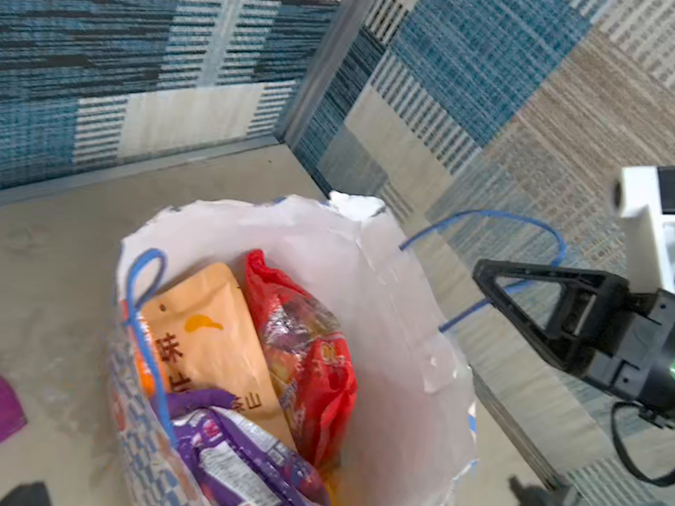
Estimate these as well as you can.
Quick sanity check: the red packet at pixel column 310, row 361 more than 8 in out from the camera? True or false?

True

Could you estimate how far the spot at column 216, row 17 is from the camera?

It's about 62.9 cm away.

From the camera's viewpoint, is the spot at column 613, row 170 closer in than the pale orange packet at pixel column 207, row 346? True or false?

False

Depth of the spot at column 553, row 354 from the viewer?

Roughly 33.9 cm from the viewpoint.

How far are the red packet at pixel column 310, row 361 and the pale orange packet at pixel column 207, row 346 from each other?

roughly 9.7 cm

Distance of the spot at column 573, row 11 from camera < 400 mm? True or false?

False

